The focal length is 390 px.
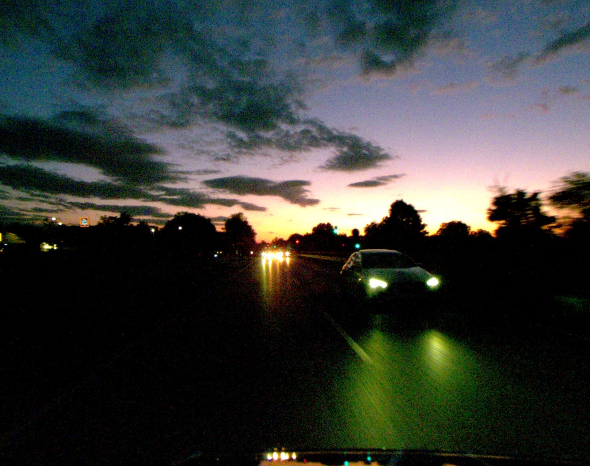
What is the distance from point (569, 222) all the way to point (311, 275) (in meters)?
20.8

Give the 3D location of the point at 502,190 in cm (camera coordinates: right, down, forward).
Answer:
(1775, -336, 3430)

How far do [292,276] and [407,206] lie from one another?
206 ft

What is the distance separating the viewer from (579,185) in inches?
1101

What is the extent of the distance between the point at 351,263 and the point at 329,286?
12.7ft

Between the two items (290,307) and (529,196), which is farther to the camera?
(529,196)

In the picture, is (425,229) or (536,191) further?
(425,229)

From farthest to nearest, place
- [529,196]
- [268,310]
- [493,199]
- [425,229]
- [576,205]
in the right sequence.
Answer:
1. [425,229]
2. [493,199]
3. [529,196]
4. [576,205]
5. [268,310]

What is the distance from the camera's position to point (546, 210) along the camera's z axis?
33214mm

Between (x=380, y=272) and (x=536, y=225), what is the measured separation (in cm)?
3050

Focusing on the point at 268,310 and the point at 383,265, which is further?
the point at 383,265

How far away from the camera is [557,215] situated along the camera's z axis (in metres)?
32.9

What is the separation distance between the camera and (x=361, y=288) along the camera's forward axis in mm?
11060

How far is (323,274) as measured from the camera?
23214 mm

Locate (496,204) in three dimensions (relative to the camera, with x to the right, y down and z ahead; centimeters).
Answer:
(1826, -231, 3614)

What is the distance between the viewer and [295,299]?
12.6 m

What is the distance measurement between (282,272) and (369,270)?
628 inches

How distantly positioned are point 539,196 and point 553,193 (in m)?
4.46

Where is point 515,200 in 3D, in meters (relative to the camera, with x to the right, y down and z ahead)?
(18.77, -2.50, 34.14)

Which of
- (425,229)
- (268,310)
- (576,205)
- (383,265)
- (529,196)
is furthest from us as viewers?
(425,229)

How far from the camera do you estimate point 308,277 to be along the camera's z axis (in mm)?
21779

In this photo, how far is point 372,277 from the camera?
11118 millimetres

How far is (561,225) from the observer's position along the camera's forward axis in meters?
29.3
